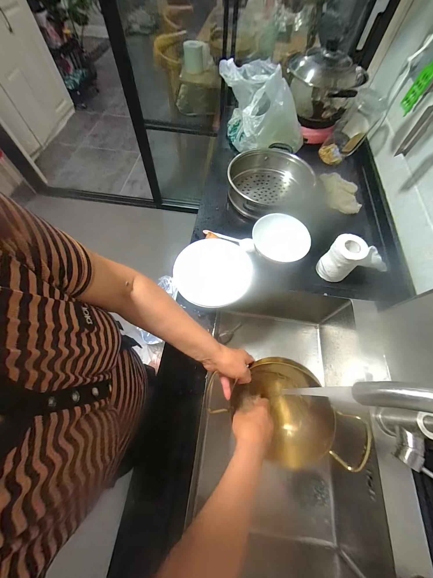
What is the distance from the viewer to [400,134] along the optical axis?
25.99 inches

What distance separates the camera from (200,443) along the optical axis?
39.7cm

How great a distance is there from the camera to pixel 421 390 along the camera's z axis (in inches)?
7.40

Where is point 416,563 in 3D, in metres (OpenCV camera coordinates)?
(0.340, 0.465, 0.370)

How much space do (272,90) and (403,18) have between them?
0.523 meters

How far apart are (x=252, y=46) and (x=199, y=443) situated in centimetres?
195.1

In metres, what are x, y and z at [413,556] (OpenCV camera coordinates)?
(0.340, 0.461, 0.376)

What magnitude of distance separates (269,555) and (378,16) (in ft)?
5.148

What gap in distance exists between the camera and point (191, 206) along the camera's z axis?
64.70 inches

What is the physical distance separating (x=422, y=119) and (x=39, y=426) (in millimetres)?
821

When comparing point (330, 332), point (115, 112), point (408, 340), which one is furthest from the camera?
point (115, 112)

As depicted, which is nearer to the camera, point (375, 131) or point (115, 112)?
point (375, 131)

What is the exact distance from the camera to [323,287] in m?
0.591

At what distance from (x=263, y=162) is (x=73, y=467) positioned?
2.906 feet

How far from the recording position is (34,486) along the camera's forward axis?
0.546ft

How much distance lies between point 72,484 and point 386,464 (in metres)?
0.562

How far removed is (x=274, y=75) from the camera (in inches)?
27.47

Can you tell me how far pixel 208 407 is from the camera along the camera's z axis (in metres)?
0.412

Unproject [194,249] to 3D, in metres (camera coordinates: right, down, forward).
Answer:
(-0.063, -0.110, 0.608)

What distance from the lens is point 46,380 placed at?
0.196 m

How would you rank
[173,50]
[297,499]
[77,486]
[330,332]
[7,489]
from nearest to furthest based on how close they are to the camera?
[7,489], [77,486], [297,499], [330,332], [173,50]

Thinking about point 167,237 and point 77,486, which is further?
point 167,237

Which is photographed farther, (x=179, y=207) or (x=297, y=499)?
(x=179, y=207)
